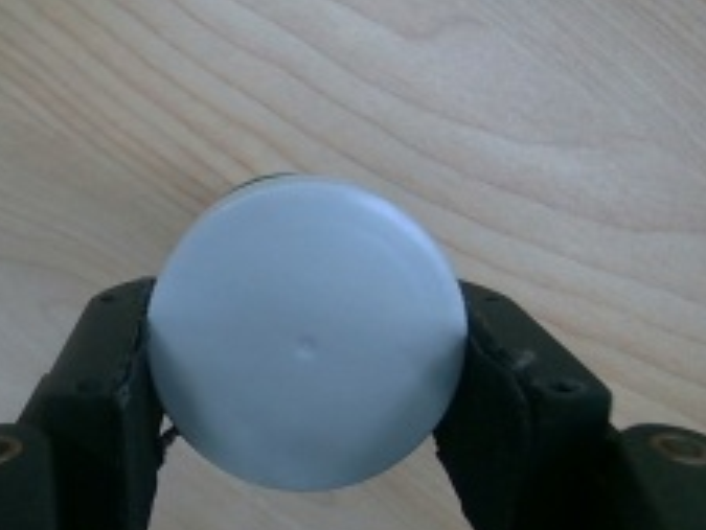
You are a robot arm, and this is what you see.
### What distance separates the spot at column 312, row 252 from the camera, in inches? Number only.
3.4

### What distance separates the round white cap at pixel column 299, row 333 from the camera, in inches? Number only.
3.4

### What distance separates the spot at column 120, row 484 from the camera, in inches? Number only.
2.8

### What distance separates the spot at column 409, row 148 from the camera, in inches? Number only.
7.4

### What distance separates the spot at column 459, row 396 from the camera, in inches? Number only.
3.7

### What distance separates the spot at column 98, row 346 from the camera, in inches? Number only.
3.1

